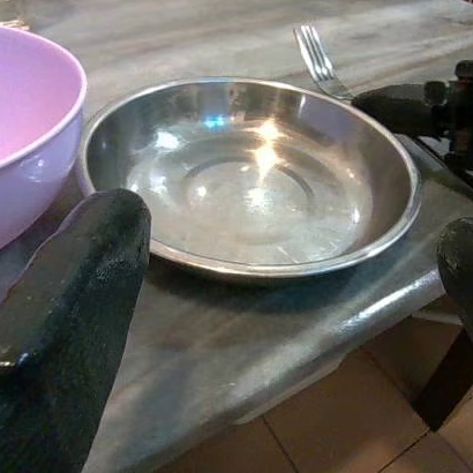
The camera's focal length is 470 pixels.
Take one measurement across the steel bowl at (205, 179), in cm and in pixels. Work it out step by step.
Actual size ~ 15.0 cm
Endpoints: (80, 179), (419, 179)
Apparent size = 419 - 80 = 339 px
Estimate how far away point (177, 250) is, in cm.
17.2
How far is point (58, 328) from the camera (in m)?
0.060
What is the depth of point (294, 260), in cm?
20.5
